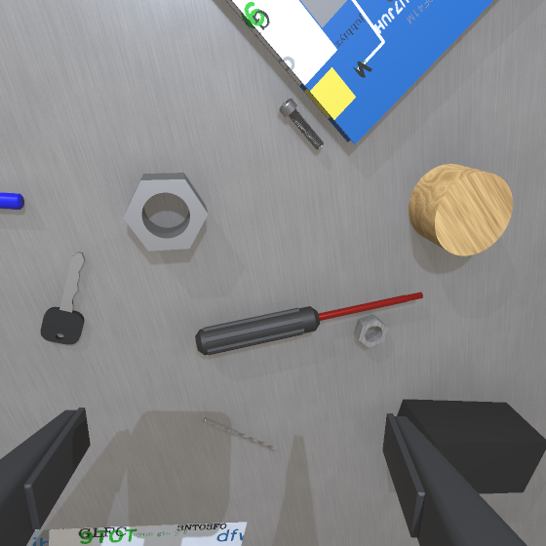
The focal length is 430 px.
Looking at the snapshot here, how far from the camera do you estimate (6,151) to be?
185mm

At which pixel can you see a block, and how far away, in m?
(480, 441), 0.261 m

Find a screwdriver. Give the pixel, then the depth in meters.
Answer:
[278,326], 0.229 meters

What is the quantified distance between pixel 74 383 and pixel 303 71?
7.71 inches

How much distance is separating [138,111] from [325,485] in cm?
26.5

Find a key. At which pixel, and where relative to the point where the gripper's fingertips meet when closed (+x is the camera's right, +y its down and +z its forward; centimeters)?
[65, 313], offset (-9.3, -2.3, 9.5)

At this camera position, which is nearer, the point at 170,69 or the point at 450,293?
the point at 170,69

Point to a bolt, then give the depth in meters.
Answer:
(300, 123), 0.200 meters

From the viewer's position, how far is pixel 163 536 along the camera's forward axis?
0.953ft

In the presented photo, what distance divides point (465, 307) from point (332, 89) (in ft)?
0.520

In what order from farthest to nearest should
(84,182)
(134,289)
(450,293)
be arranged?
(450,293)
(134,289)
(84,182)

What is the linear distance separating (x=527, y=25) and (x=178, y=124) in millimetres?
175

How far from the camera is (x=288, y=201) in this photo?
219 millimetres

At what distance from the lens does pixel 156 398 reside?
0.248 metres

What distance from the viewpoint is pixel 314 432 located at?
283mm

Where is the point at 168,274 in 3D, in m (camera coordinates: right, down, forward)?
(-0.054, 0.001, 0.221)

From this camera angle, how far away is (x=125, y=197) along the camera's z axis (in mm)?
202

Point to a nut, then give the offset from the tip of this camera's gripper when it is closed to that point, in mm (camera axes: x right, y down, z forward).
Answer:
[159, 233], offset (-42, -61, 81)

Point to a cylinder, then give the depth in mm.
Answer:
(460, 208), 211 mm

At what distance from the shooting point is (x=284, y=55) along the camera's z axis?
0.184 m

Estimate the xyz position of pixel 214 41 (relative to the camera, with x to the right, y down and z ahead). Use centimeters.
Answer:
(-2.5, -9.9, 18.5)

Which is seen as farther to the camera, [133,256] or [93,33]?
[133,256]

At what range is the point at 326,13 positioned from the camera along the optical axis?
7.12 inches
